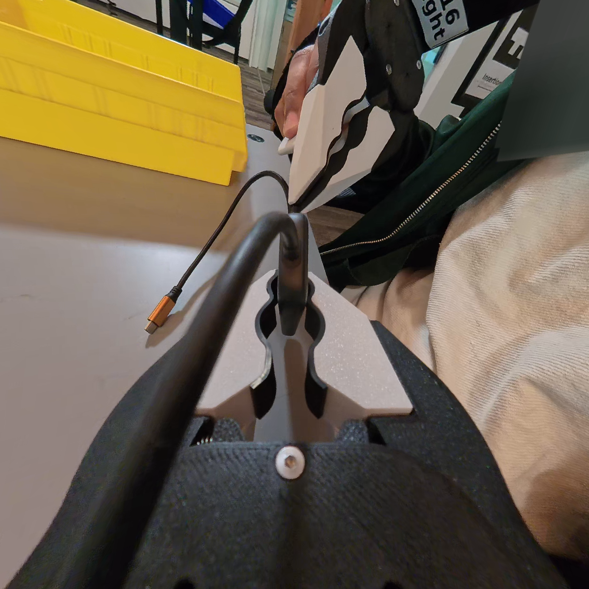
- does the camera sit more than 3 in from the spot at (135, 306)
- Yes.
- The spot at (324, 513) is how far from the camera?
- 1.7 in.
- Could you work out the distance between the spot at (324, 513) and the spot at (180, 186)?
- 13.7 in.
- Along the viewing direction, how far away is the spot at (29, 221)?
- 8.2 in.
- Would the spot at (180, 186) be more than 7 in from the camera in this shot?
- Yes.
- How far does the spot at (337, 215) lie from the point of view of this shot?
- 74.4 in.
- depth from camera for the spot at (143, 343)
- 6.7 in.
